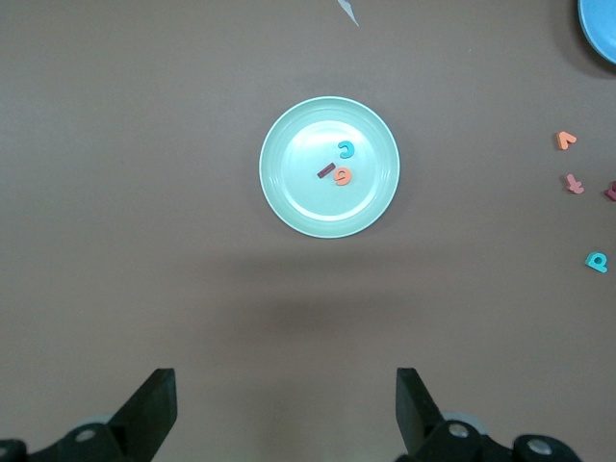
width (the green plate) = 19.7 cm
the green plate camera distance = 55.2 cm
